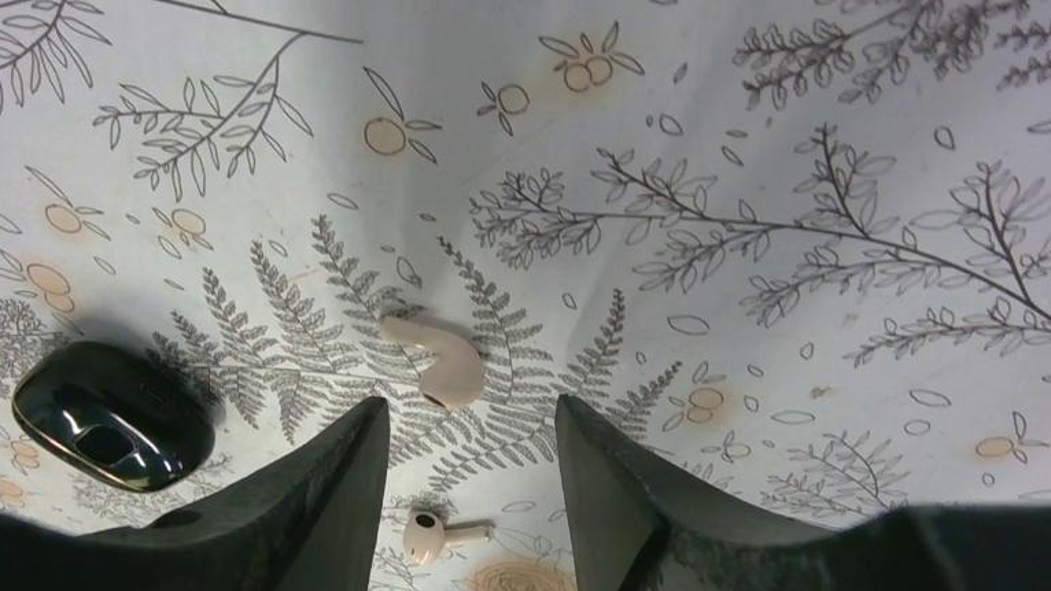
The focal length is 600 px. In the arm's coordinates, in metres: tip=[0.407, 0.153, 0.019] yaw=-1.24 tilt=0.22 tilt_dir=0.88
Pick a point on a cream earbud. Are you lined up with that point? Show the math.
Cream earbud: at (454, 376)
Where the gripper would land: (474, 391)
Offset right in the picture ~ -0.005 m
Offset up in the picture ~ 0.005 m
Picture right, in the arm's axes = (cos(yaw), sin(yaw)) = (cos(-1.24), sin(-1.24)) = (0.325, -0.946)
Picture up, in the arm's axes = (-sin(yaw), cos(yaw)) = (0.946, 0.325)
Move = offset right * picture right + offset up * picture up = -0.005 * (0.325, -0.946) + 0.005 * (0.946, 0.325) = (0.003, 0.006) m
Target = tip + move = (0.407, 0.153) + (0.003, 0.006) = (0.410, 0.159) m
Distance to move = sqrt(0.003**2 + 0.006**2) = 0.007 m
Lined up (within 0.02 m)? 0.007 < 0.02, so yes
